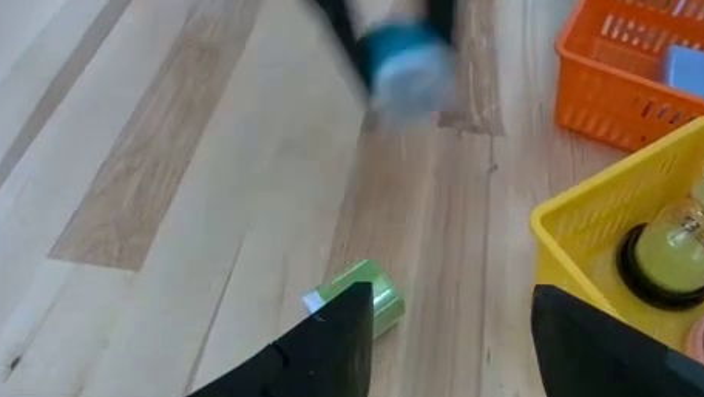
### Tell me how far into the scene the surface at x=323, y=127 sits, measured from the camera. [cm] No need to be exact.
30

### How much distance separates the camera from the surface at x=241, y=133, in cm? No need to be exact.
30

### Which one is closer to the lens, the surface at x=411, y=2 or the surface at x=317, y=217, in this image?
surface at x=317, y=217

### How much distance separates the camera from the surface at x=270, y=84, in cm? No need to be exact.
32

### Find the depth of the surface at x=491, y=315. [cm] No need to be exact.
23

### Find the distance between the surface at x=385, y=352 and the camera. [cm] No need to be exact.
22

